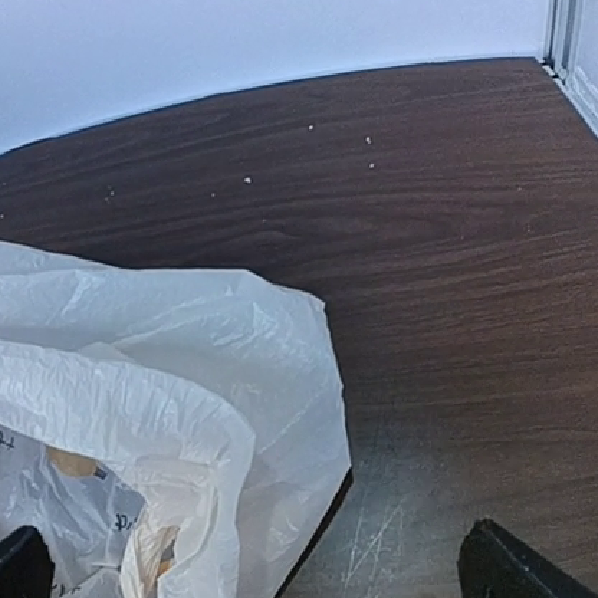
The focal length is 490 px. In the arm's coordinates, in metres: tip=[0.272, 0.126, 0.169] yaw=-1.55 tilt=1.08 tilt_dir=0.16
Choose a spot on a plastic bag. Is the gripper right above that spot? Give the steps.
Plastic bag: at (166, 407)
Spot straight below the gripper: (335, 591)
Offset right in the picture ~ -0.052 m
Offset up in the picture ~ 0.068 m
Picture right, in the arm's axes = (cos(yaw), sin(yaw)) = (cos(-1.55), sin(-1.55)) = (0.021, -1.000)
Picture up, in the arm's axes = (-sin(yaw), cos(yaw)) = (1.000, 0.021)
Move = offset right * picture right + offset up * picture up = -0.052 * (0.021, -1.000) + 0.068 * (1.000, 0.021) = (0.067, 0.053) m
Goal = tip + move = (0.272, 0.126) + (0.067, 0.053) = (0.339, 0.179) m
Length of the move = sqrt(0.067**2 + 0.053**2) = 0.085 m
Lined up (within 0.02 m)? 0.085 >= 0.02, so no
